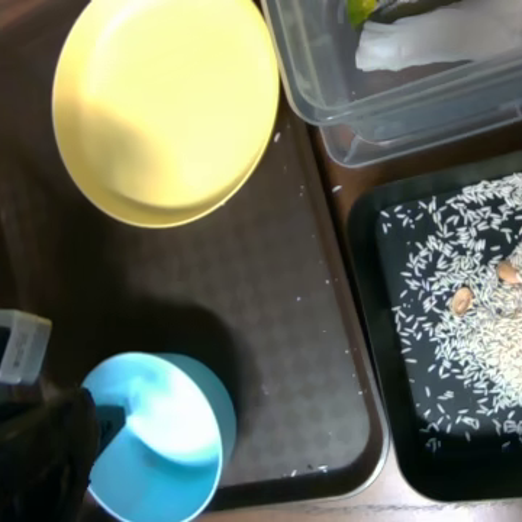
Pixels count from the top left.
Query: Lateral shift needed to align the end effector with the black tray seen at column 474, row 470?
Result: Right 9.4 centimetres
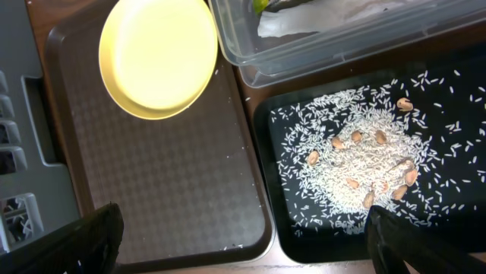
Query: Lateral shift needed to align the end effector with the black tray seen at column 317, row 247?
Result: Right 9.1 centimetres
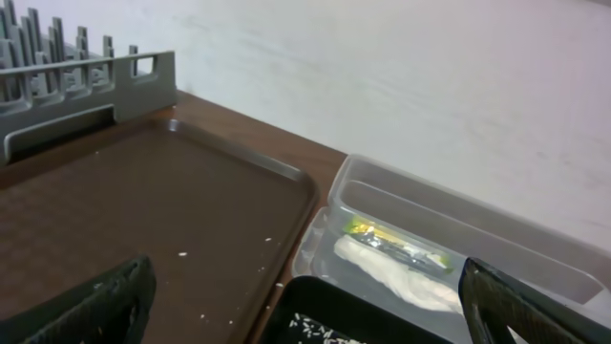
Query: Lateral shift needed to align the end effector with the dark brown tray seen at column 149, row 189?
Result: Left 18.4 centimetres
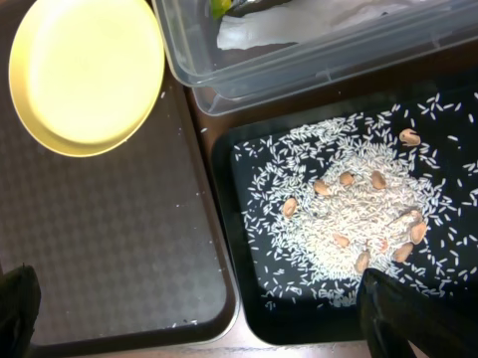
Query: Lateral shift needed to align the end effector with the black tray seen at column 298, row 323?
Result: Right 9.4 centimetres
